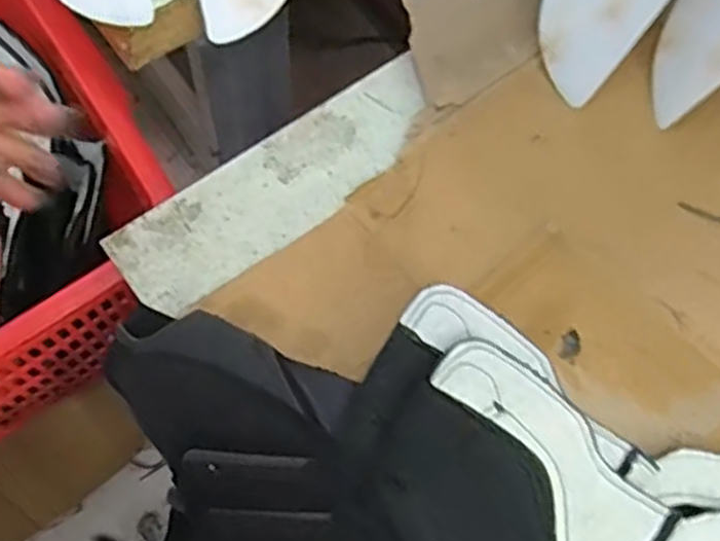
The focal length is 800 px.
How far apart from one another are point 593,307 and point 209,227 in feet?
0.792

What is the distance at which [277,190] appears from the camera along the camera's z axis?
0.523 meters

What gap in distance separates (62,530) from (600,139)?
877 mm

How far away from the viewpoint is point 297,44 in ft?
4.394

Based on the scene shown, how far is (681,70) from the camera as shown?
529 mm

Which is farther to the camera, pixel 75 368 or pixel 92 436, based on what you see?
pixel 92 436

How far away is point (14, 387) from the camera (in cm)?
66.6

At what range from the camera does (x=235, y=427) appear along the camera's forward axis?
437 millimetres

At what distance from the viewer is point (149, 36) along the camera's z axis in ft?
1.689

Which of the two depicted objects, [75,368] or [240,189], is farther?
[75,368]

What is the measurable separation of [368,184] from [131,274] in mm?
158

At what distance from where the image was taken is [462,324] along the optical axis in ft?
1.335

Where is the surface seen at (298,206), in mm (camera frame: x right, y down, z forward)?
(-39, -38, 517)

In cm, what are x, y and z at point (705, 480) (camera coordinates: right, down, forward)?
(18.6, 11.5, 42.3)

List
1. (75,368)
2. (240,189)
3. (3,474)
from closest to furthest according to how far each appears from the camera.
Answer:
(240,189)
(75,368)
(3,474)

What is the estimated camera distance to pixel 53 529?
1.049m

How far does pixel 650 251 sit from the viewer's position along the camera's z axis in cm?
50.6

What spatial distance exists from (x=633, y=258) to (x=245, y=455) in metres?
0.265

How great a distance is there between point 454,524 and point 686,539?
122mm

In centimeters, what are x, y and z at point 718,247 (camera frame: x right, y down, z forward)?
(22.6, -1.2, 51.3)

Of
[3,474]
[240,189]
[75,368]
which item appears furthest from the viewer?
[3,474]

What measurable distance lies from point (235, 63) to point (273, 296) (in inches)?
23.37
